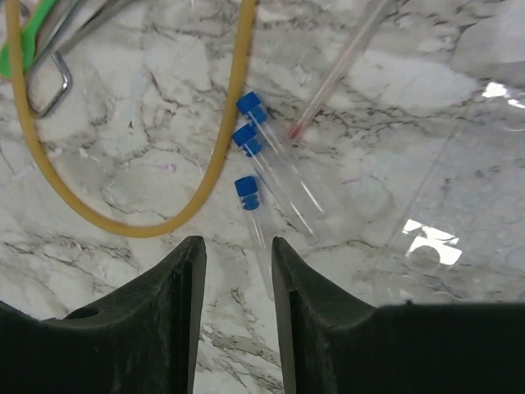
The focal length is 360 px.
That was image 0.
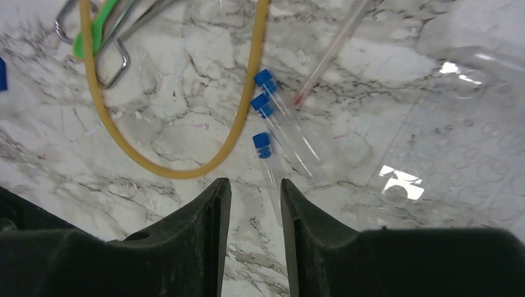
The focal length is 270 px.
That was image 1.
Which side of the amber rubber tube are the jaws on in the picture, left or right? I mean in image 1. right
